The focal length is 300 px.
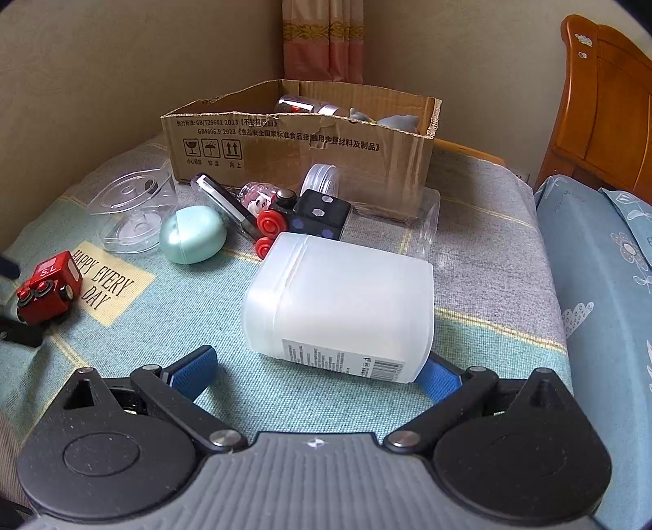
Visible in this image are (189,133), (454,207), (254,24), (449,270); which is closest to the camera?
(449,270)

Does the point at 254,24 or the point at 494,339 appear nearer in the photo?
the point at 494,339

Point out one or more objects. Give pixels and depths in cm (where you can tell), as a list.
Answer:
- teal blanket (171, 326): 16.6 cm
- brown cardboard box (301, 147): 22.0 cm
- clear plastic lidded dish (133, 208)
- frosted white plastic jar (342, 301): 12.6 cm

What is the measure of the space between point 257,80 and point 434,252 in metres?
0.782

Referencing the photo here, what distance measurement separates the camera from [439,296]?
18.6 cm

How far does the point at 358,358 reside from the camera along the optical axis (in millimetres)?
123

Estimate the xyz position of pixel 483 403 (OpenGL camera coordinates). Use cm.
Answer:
(5.0, -3.7, -7.5)

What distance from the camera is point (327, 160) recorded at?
0.219 meters

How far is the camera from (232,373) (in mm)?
147

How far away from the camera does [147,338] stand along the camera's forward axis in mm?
159

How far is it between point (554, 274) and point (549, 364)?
24.47 inches

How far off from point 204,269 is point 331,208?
0.097 meters

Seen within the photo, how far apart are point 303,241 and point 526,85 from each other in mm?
1133

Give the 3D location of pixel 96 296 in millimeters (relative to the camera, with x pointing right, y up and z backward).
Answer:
(-159, -12, -180)

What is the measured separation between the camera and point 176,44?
0.423 m

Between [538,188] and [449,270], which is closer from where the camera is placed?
[449,270]

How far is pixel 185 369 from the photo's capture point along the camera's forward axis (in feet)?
0.336

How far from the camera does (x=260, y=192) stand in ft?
0.735
